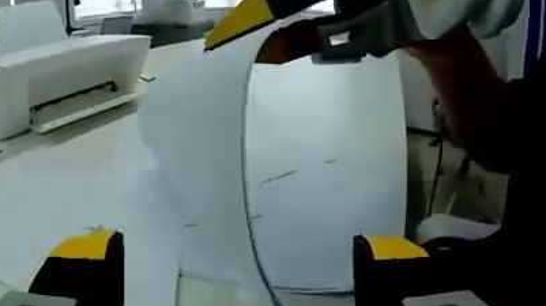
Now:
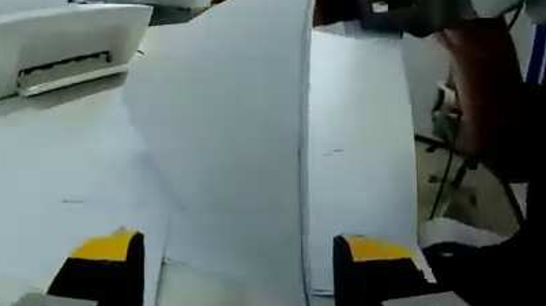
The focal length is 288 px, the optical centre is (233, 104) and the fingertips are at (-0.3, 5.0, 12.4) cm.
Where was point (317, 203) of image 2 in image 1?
[315, 210]
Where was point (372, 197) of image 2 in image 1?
[363, 202]
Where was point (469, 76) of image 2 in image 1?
[439, 82]
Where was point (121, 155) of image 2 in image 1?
[136, 180]
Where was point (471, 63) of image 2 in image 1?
[440, 70]
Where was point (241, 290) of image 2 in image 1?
[248, 293]
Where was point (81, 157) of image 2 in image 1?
[99, 186]
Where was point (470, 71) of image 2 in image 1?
[440, 77]
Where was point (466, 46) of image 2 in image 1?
[430, 58]
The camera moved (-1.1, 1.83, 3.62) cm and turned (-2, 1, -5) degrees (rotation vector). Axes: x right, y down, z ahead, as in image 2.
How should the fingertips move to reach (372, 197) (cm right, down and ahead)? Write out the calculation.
Match in image 1: (363, 202)
Lens distortion: too large to triangulate
Estimated depth ≈ 26.5 cm
Right of the camera ≈ 14.6 cm
Down from the camera ≈ 9.8 cm
From the fingertips = (right, down, depth) - fingertips = (14.6, 9.8, 26.5) - (-0.3, 5.0, 12.4) = (14.9, 4.8, 14.1) cm
If I closed now, would that point be between the fingertips? no
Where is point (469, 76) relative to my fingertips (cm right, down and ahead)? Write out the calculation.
Match in image 1: (439, 82)
Lens distortion: too large to triangulate
Estimated depth ≈ 18.5 cm
Right of the camera ≈ 20.4 cm
Down from the camera ≈ -2.4 cm
From the fingertips = (right, down, depth) - fingertips = (20.4, -2.4, 18.5) - (-0.3, 5.0, 12.4) = (20.7, -7.4, 6.1) cm
If I closed now, would that point be between the fingertips? no
